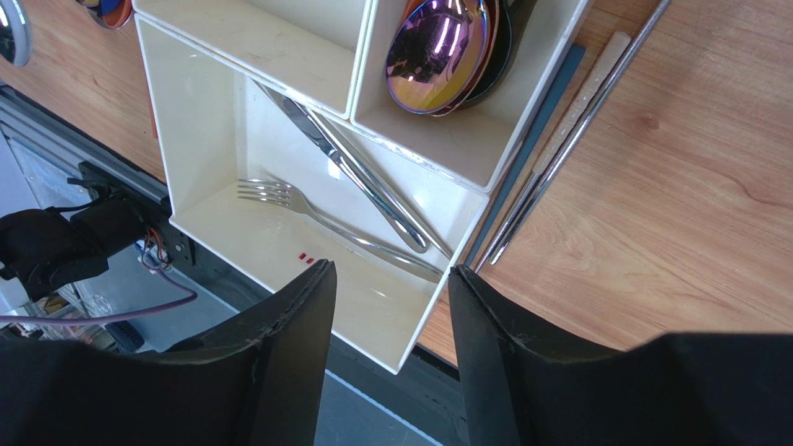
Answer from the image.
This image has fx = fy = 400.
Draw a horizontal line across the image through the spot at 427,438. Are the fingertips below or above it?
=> Above
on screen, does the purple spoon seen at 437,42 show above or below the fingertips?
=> Above
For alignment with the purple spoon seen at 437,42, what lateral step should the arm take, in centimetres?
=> Right 2.0 centimetres
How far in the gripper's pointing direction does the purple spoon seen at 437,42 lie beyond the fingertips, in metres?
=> 0.081 metres
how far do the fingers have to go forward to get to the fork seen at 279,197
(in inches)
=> 6.4 inches
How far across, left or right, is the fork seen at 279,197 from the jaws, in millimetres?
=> Left 99 millimetres
